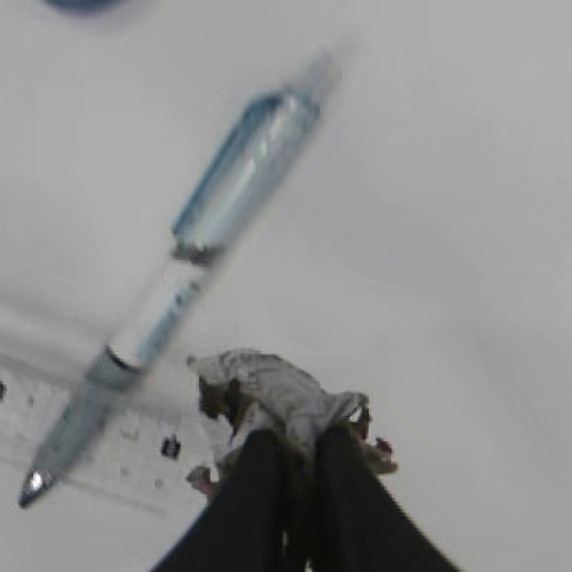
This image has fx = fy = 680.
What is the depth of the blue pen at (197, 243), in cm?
19.4
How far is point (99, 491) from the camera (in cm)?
19.7
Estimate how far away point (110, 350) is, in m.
0.190
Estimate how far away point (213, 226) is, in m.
0.180
